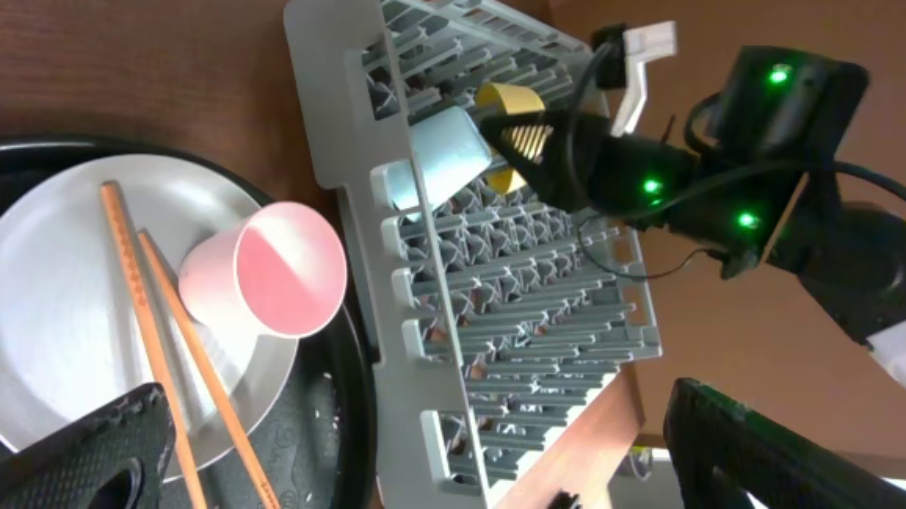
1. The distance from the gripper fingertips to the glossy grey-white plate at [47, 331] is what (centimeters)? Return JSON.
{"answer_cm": 25.8}
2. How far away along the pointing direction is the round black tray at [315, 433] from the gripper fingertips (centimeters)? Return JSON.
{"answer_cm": 20.3}
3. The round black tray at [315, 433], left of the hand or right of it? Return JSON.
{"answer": "left"}
